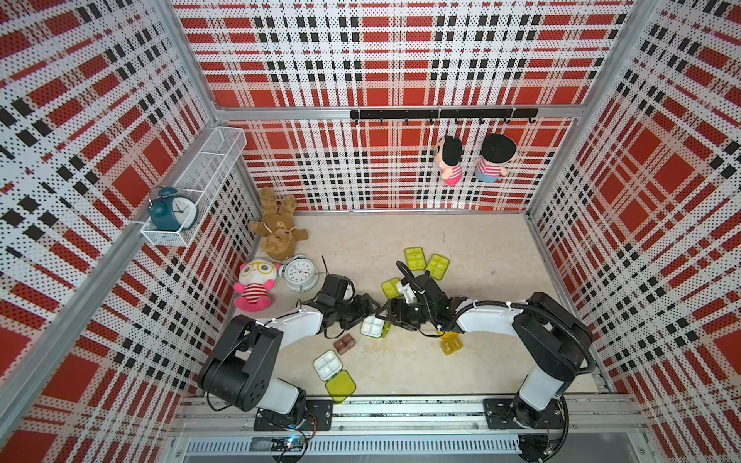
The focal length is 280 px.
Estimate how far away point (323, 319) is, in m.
0.661
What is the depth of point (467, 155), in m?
1.081
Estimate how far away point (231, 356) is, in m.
0.486
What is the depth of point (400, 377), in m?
0.817
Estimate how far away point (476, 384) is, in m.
0.809
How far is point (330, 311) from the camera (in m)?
0.680
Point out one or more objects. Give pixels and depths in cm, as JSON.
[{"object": "small yellow transparent pillbox", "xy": [449, 347], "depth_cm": 84.7}, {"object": "pink dressed hanging doll", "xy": [448, 154], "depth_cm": 96.3}, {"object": "open green pillbox front", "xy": [340, 387], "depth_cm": 80.4}, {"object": "white wire shelf basket", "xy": [198, 183], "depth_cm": 78.8}, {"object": "brown teddy bear", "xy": [278, 229], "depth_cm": 105.1}, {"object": "blue dressed hanging doll", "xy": [497, 149], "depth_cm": 93.9}]
